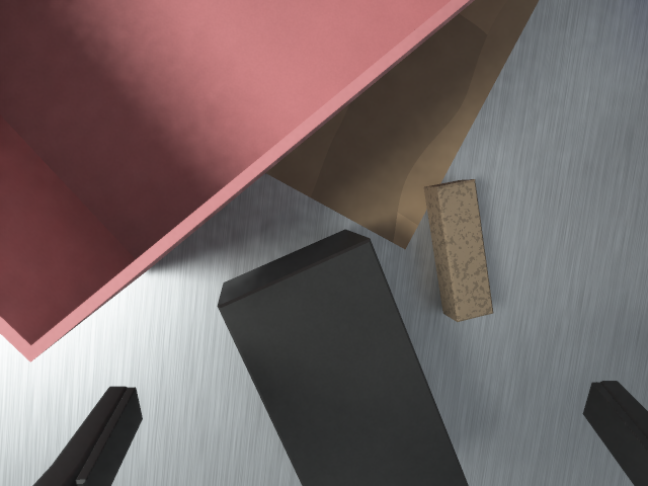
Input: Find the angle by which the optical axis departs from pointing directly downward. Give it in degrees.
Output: 11 degrees
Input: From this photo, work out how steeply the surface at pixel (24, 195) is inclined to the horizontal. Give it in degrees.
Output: 90 degrees
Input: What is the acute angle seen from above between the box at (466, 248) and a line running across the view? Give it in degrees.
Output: 79 degrees
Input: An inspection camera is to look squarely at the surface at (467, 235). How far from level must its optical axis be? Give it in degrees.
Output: 90 degrees
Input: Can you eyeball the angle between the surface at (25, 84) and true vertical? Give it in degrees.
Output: 90 degrees
